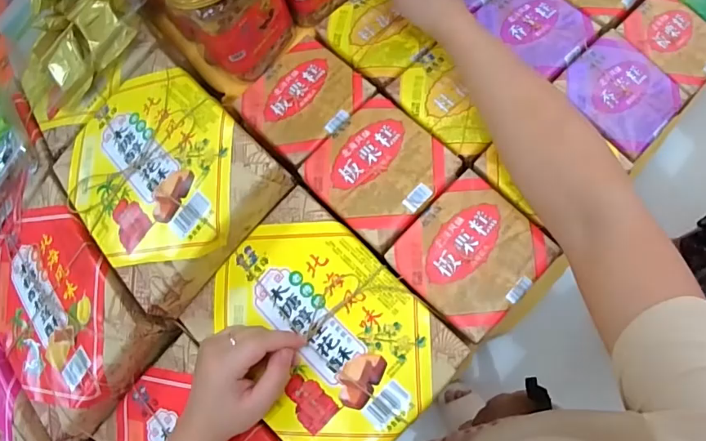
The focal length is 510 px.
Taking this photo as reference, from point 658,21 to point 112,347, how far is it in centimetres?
60.2

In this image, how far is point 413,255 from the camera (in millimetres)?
392

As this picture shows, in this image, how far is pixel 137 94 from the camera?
447mm

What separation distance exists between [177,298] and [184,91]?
0.18m

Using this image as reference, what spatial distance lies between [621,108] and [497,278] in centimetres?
19.7

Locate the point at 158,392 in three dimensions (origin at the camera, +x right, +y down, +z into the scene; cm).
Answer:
(-18.3, 15.1, 41.8)

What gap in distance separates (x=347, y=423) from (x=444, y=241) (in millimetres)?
164

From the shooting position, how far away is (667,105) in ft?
1.29

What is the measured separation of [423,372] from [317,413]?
0.303ft

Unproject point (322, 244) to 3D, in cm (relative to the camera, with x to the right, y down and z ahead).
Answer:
(-2.5, 1.9, 41.9)

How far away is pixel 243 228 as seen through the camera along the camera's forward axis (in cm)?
42.2

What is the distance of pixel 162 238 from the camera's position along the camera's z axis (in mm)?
397

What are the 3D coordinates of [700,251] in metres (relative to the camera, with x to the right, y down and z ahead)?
(0.738, 0.064, 0.895)

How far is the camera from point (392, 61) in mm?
451

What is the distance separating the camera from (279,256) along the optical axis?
0.42m

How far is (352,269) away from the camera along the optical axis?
1.337ft

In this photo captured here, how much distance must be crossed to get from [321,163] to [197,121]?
0.12 m

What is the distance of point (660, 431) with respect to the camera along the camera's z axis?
0.679ft
